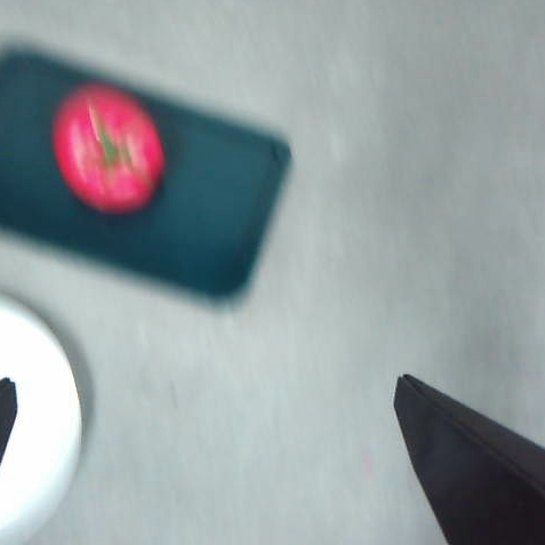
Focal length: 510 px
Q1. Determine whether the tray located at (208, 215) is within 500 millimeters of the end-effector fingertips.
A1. yes

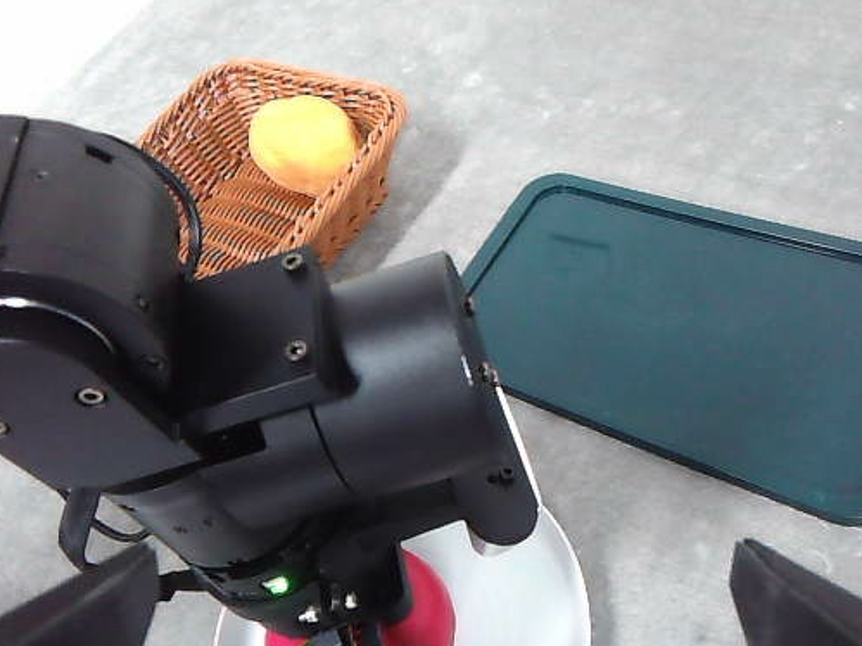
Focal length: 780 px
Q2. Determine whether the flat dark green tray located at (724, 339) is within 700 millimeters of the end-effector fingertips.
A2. yes

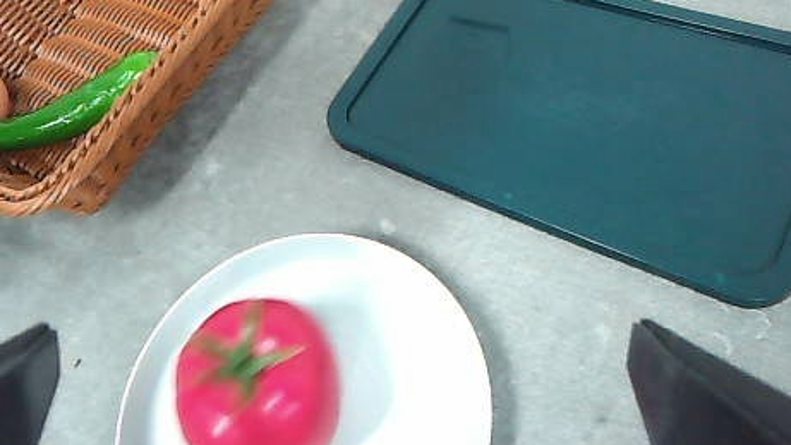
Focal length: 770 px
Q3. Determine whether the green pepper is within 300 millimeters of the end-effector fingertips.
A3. no

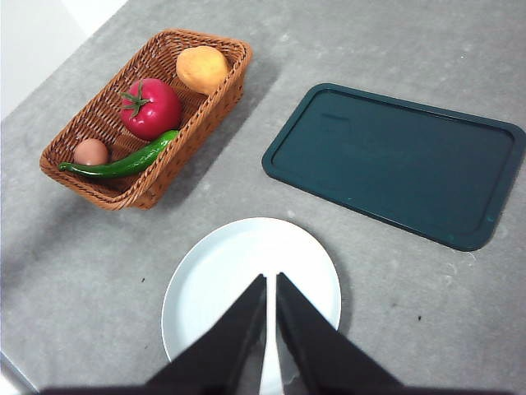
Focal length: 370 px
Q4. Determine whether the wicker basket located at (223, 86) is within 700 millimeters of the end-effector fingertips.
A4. yes

